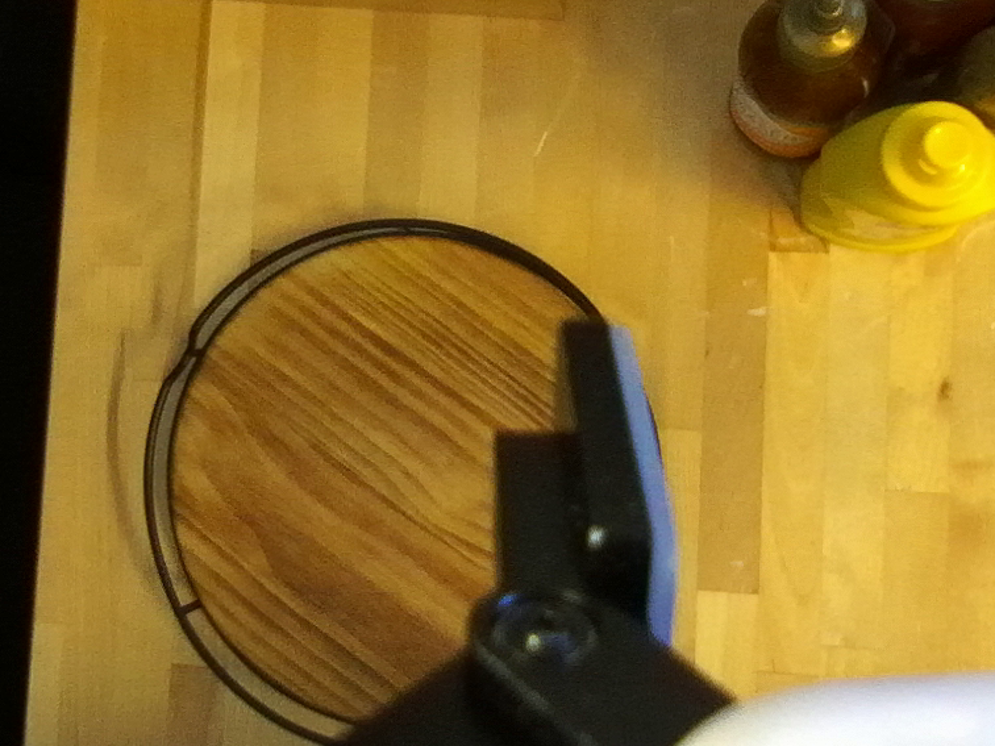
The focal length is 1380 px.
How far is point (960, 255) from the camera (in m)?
0.643
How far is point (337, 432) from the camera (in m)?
0.654
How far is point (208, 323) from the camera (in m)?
0.665
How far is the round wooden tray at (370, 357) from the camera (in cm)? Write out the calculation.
Actual span ≈ 24.1 cm
Edge pixels: (240, 695), (433, 223)
Span in pixels = √((433 - 240)² + (695 - 223)²) = 510 px
Distance from the camera = focal length × actual span / span in pixels = 1380 × 24.1 / 510 = 65.2 cm
